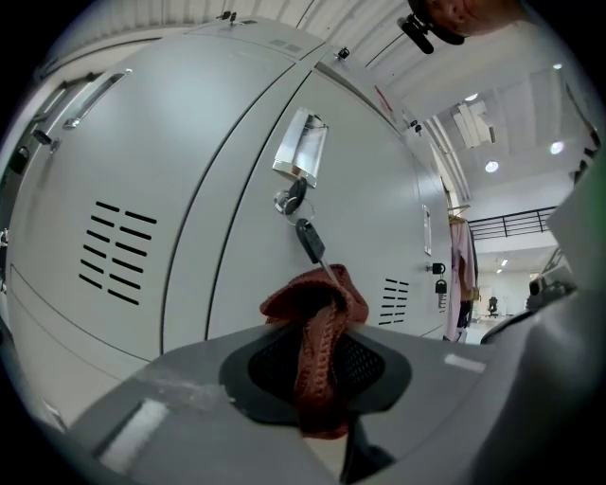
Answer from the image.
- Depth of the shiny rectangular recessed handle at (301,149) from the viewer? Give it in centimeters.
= 12.5
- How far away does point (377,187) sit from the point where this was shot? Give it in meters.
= 0.174
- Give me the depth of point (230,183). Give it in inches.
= 3.7
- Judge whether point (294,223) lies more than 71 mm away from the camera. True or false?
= true
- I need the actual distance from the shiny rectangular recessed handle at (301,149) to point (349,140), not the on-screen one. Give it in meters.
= 0.086
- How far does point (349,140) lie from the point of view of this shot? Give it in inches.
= 6.4
